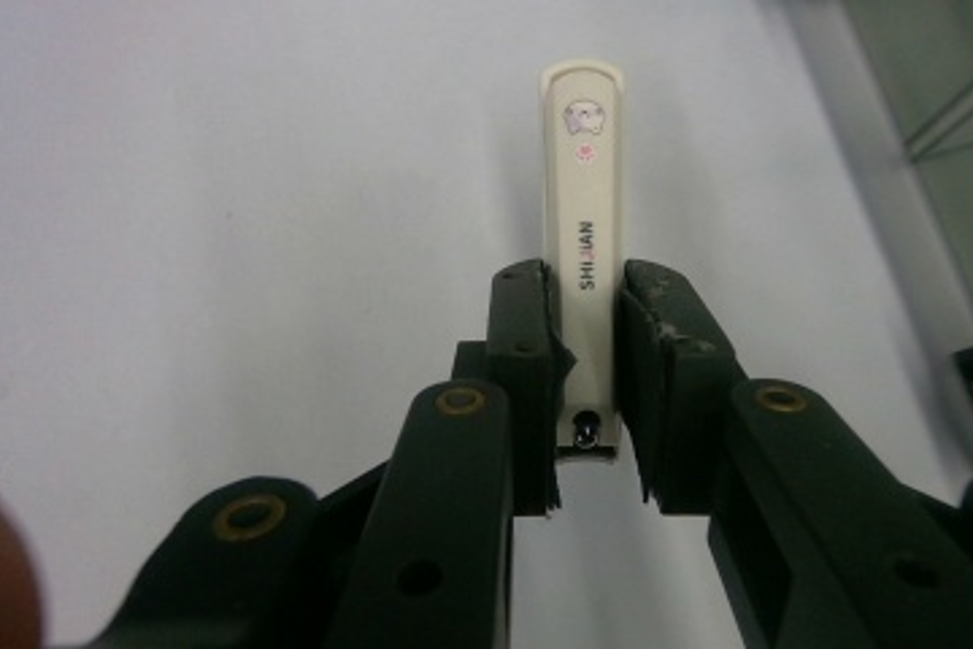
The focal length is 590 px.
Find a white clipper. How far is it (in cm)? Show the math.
Position in the image: (579, 87)
Edges: (582, 60), (582, 450)
Apparent span = 450 - 60 = 390 px
Real span: about 6.1 cm
Distance = focal length * real span / apparent span = 590 * 6.1 / 390 = 9.2 cm
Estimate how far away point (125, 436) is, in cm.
13.5
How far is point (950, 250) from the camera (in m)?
0.129
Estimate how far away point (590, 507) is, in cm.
12.6
